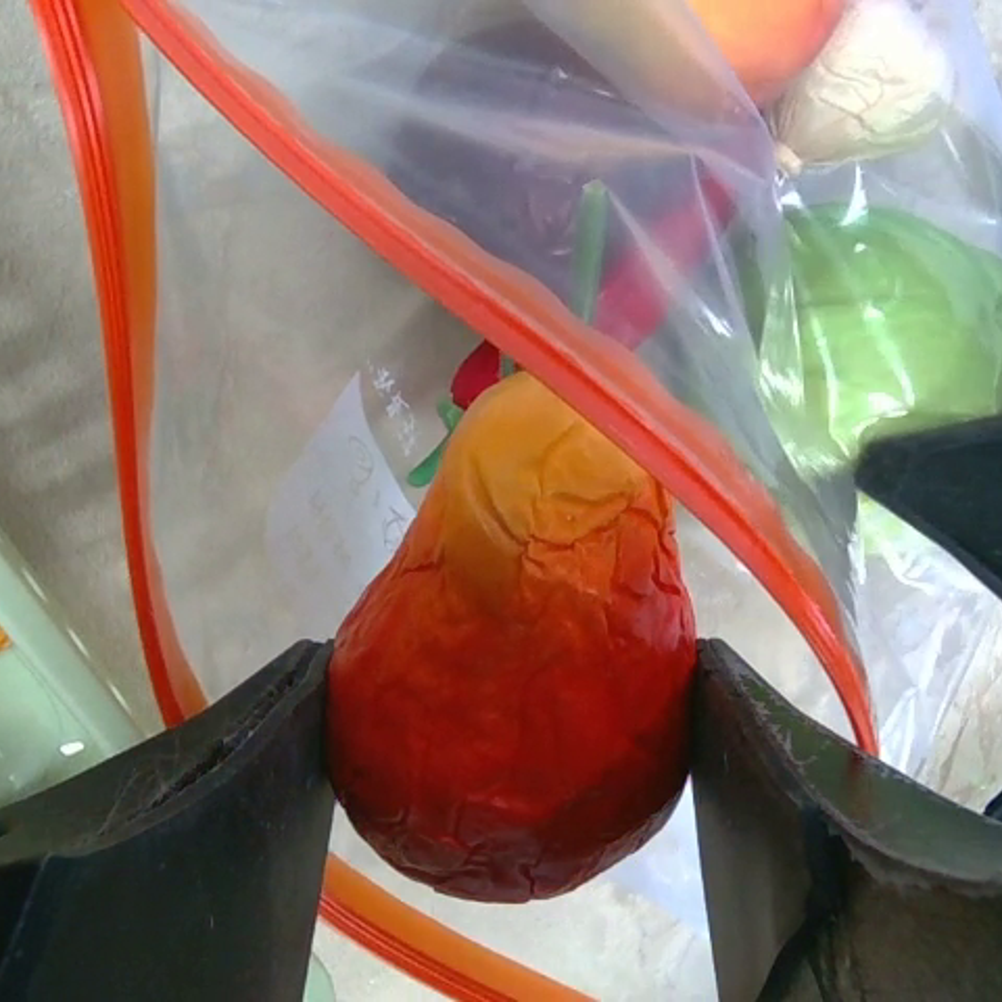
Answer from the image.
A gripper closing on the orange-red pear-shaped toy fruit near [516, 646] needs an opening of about 4.9 centimeters.
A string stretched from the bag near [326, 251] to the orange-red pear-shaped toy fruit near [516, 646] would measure 13.7 centimeters.
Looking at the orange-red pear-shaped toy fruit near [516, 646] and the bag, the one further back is the bag.
